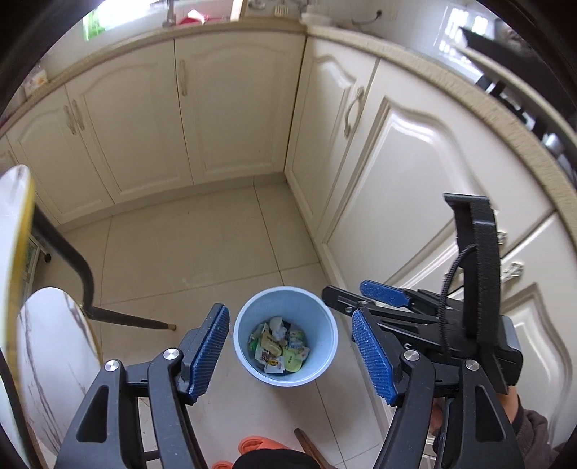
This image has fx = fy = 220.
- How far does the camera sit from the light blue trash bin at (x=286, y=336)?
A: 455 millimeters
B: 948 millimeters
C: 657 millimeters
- C
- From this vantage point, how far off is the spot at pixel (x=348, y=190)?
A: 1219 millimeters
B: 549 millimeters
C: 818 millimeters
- B
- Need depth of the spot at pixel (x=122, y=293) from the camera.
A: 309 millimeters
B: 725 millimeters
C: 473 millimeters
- B
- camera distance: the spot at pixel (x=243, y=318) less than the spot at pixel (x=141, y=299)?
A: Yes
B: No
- A
